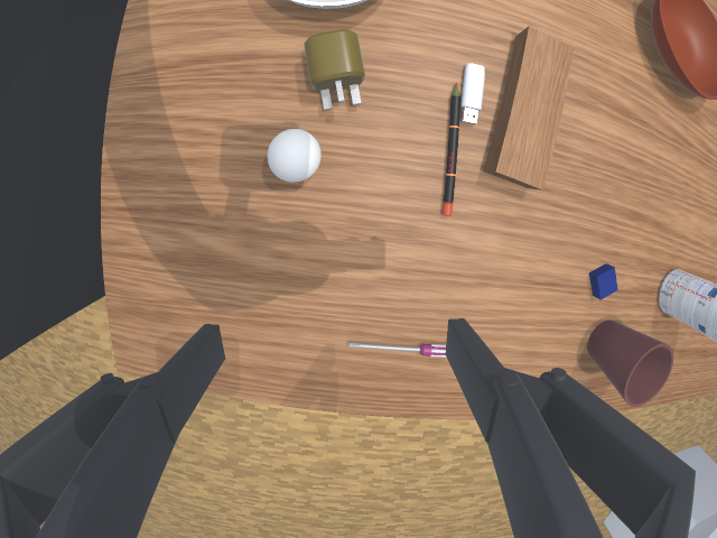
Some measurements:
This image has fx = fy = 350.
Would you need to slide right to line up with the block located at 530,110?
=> Yes
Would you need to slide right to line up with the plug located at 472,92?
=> Yes
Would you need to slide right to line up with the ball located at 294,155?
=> No
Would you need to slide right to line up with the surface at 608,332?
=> Yes
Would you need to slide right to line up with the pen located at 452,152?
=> Yes
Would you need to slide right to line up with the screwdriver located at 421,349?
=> Yes
